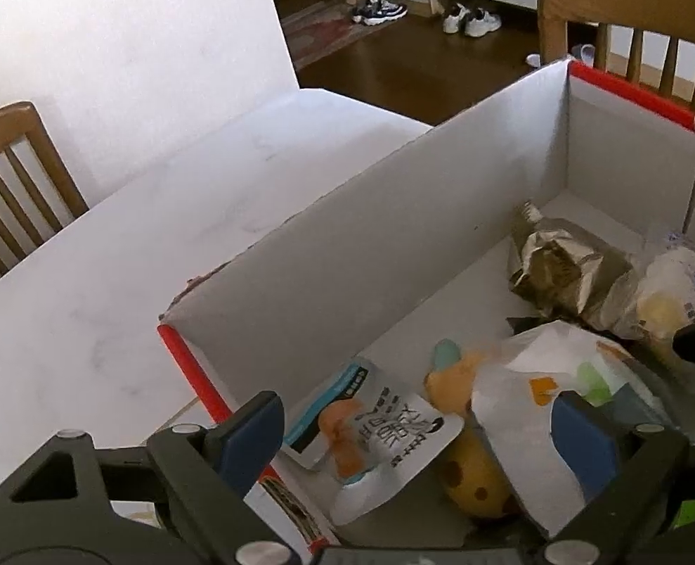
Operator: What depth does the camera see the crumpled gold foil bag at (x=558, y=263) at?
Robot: In camera coordinates, the crumpled gold foil bag at (x=558, y=263) has a depth of 10.6 inches.
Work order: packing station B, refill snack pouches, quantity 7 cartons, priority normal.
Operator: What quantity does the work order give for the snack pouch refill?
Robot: 7 cartons
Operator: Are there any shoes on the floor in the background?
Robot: Yes, there are.
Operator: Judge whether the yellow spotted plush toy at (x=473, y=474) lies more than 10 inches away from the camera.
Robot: No.
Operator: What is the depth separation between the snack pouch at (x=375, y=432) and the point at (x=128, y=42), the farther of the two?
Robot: Relative to the camera, the point at (x=128, y=42) is deeper than the snack pouch at (x=375, y=432) by 28.6 inches.
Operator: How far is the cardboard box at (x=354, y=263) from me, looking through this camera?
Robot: From the viewpoint of this photo, the cardboard box at (x=354, y=263) is 10.5 inches away.
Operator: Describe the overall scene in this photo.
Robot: An open box with a pale interior and red edges sits at a light marbled table, holding several packets and a yellow-orange item with brown spots. Dark gripper jaws with blue pads reach in from the bottom of the view. Wooden chairs stand around the table, and shoes lie on the dark floor in the background.
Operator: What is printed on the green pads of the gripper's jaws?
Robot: The pads are blue, with no visible print.
